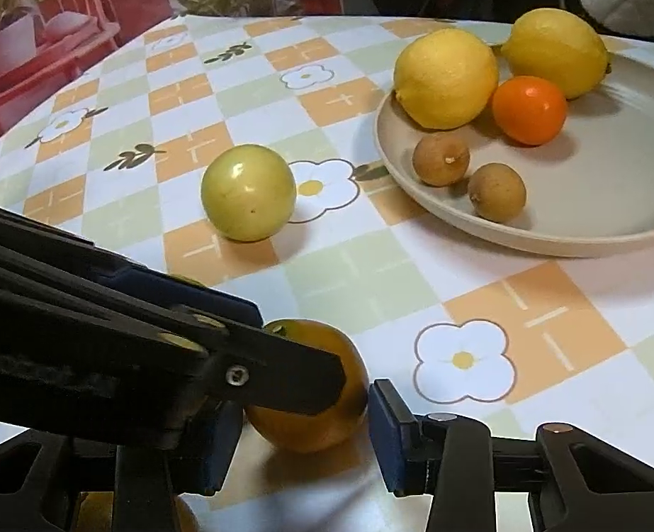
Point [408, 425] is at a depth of 0.104 metres.
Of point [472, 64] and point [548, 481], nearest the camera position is point [548, 481].
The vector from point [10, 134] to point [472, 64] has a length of 0.460 metres.
